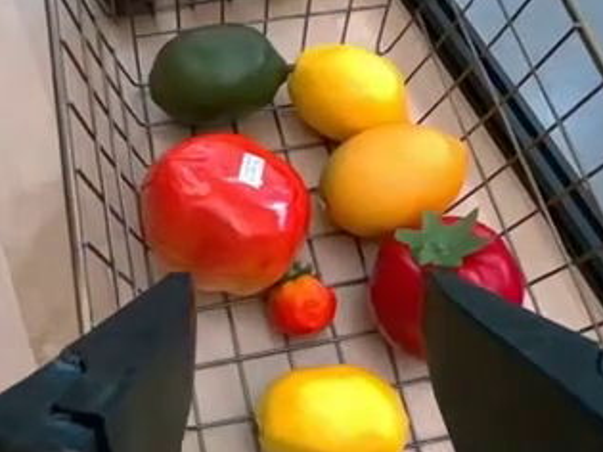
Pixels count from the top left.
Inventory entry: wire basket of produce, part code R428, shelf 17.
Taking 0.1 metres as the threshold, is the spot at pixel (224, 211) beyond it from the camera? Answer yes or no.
yes
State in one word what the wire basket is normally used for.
Storage
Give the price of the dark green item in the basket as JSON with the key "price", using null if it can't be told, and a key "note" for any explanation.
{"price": null, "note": "The price can't be told from the photo."}
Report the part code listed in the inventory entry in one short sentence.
The part code is R428.
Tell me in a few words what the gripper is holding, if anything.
Nothing, it looks empty.
